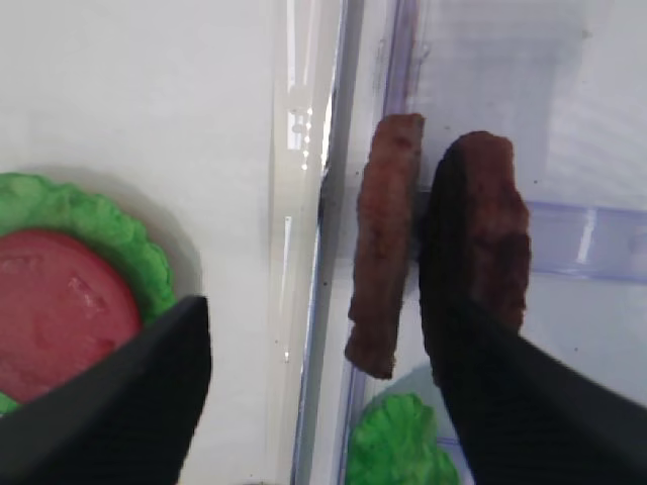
Q: Less than 4 in from the camera: is that where the spot at (526, 328) is?
A: no
Q: Now determine: the spot at (180, 463) or the spot at (70, 116), which is farther from the camera?
A: the spot at (70, 116)
Q: How far away does the spot at (181, 42) sit from the point where this was shot in inches?
A: approx. 8.3 in
Q: How far away from the viewer does the spot at (331, 43) sit in inches?
A: approx. 8.2 in
Q: Which one is more distant from the lens: the spot at (168, 456) or the spot at (347, 286)?
A: the spot at (347, 286)
Q: So how far is the spot at (181, 42) from the spot at (331, 43) in inches?
A: approx. 2.5 in
Q: How much distance lies between the spot at (168, 456) and the spot at (526, 328), point to point in inches?
A: approx. 7.6 in
